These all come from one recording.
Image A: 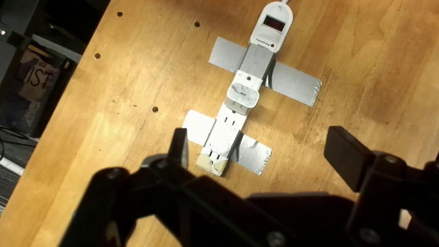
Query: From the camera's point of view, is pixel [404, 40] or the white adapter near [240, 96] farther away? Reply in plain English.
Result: My answer is pixel [404, 40].
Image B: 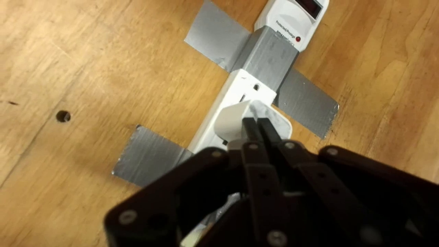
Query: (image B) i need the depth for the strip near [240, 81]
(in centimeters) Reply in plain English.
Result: Around 22.0 centimetres.
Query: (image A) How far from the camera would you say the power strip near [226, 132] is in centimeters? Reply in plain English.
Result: Roughly 38.2 centimetres.
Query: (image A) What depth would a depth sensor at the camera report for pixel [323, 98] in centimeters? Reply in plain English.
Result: Close to 41.7 centimetres.
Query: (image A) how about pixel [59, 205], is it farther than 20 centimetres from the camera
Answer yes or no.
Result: yes
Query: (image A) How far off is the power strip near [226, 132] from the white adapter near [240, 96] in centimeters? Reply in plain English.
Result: 6.8 centimetres or so.
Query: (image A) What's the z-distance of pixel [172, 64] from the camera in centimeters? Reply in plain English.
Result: Around 42.0 centimetres.
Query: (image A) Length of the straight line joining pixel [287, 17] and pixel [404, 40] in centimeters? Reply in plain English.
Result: 20.7 centimetres
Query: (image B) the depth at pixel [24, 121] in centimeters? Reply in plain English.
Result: Roughly 18.9 centimetres.
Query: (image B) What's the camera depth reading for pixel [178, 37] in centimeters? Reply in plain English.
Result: It's roughly 22.7 centimetres from the lens.
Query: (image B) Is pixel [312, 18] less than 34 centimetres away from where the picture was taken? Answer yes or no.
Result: yes
